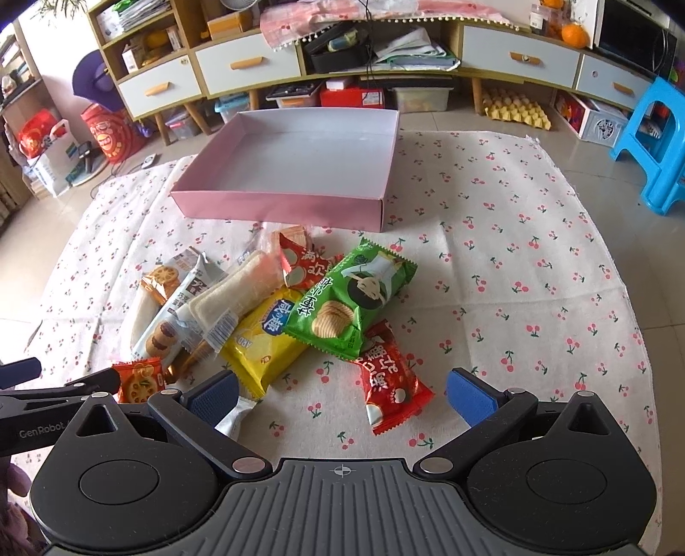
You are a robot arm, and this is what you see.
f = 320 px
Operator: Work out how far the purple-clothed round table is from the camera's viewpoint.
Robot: I don't see any purple-clothed round table in this image.
Operator: From the yellow chip bag at <261, 342>, how far is the point at <386, 232>?
Robot: It's about 16.7 cm.
Operator: Between the point at <535, 359> and the open pink box at <282, 210>, what's closest to the camera?
Robot: The point at <535, 359> is nearer.
Operator: How far from the camera would you say the point at <350, 426> is?
Robot: Maybe 22.4 cm.
Operator: Point to a red packet, then give the depth in centimeters.
Robot: <389, 385>, 21.5 cm
